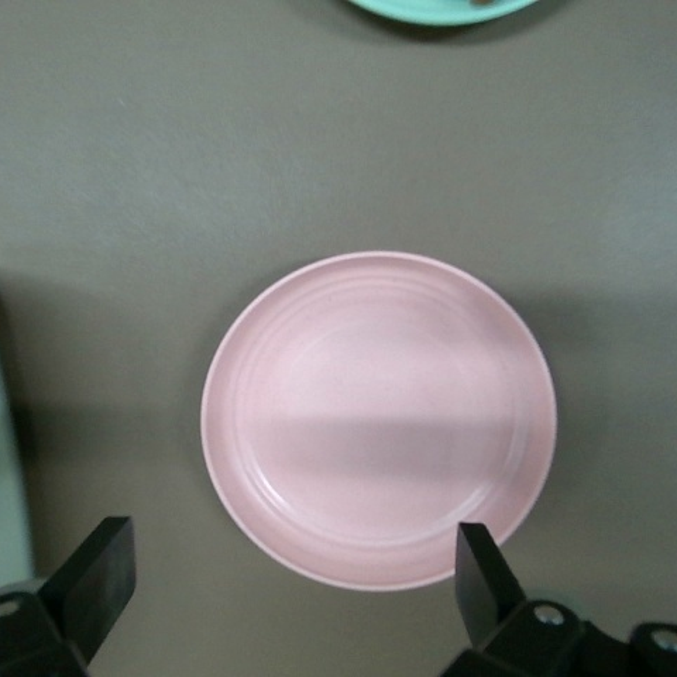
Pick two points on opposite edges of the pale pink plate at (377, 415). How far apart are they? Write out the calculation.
Actual size ≈ 20.1 cm
Opposite edges: (232, 514), (524, 324)
Apparent size = sqrt((524 - 232)^2 + (514 - 324)^2) = 348 px
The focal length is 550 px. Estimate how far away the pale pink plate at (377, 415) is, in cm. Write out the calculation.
Depth = focal length * actual size / apparent size = 550 * 20.1 / 348 = 31.8 cm
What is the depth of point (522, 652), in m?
0.093
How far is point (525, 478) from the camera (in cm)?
32.3
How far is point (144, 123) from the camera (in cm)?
30.7
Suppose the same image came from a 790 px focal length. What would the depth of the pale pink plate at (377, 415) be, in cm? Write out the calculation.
Depth = focal length * actual size / apparent size = 790 * 20.1 / 348 = 45.6 cm
